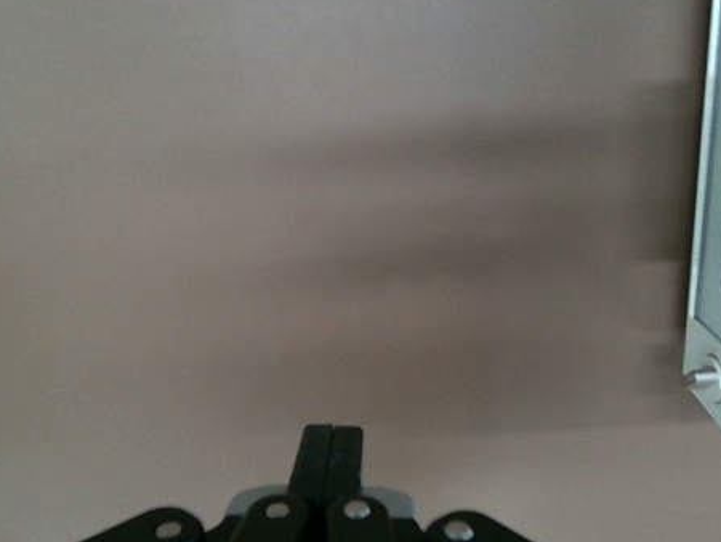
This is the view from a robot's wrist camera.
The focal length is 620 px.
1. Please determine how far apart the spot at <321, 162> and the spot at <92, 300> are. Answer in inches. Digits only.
10
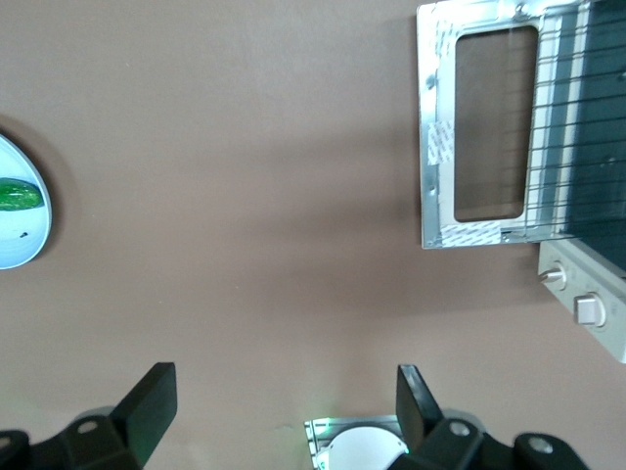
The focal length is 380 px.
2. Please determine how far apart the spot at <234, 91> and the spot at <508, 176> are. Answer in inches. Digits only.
15
